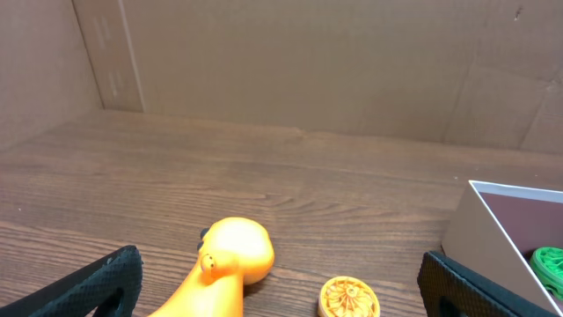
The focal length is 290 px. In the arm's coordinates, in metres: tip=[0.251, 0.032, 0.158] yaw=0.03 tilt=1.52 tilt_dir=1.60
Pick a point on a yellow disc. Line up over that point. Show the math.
Yellow disc: at (347, 296)
Spot straight below the gripper: below the image
Error right in the image ≈ 0.065 m
Error up in the image ≈ 0.093 m
Image right, in the arm's axes = (cos(yaw), sin(yaw)) = (cos(0.03), sin(0.03)) = (1.000, 0.030)
Image up, in the arm's axes = (-sin(yaw), cos(yaw)) = (-0.030, 1.000)
Move = error right × image right + error up × image up = 0.065 × (1.000, 0.030) + 0.093 × (-0.030, 1.000) = (0.062, 0.095) m
New position = tip + move = (0.251, 0.032) + (0.062, 0.095) = (0.313, 0.127) m
Length of the move = √(0.062² + 0.095²) = 0.113 m
Lined up already (within 0.02 m)? 0.113 ≥ 0.02, so no
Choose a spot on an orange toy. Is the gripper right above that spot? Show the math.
Orange toy: at (235, 258)
Spot straight below the gripper: below the image
Error right in the image ≈ -0.032 m
Error up in the image ≈ 0.098 m
Image right, in the arm's axes = (cos(yaw), sin(yaw)) = (cos(0.03), sin(0.03)) = (1.000, 0.030)
Image up, in the arm's axes = (-sin(yaw), cos(yaw)) = (-0.030, 1.000)
Move = error right × image right + error up × image up = -0.032 × (1.000, 0.030) + 0.098 × (-0.030, 1.000) = (-0.035, 0.097) m
New position = tip + move = (0.251, 0.032) + (-0.035, 0.097) = (0.216, 0.129) m
Length of the move = √((-0.035)² + 0.097²) = 0.103 m
Lined up (within 0.02 m)? 0.103 ≥ 0.02, so no
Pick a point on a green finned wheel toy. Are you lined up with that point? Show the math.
Green finned wheel toy: at (546, 263)
Spot straight below the gripper: below the image
Error right in the image ≈ 0.278 m
Error up in the image ≈ 0.135 m
Image right, in the arm's axes = (cos(yaw), sin(yaw)) = (cos(0.03), sin(0.03)) = (1.000, 0.030)
Image up, in the arm's axes = (-sin(yaw), cos(yaw)) = (-0.030, 1.000)
Move = error right × image right + error up × image up = 0.278 × (1.000, 0.030) + 0.135 × (-0.030, 1.000) = (0.274, 0.143) m
New position = tip + move = (0.251, 0.032) + (0.274, 0.143) = (0.525, 0.175) m
Length of the move = √(0.274² + 0.143²) = 0.309 m
Lined up (within 0.02 m)? 0.309 ≥ 0.02, so no
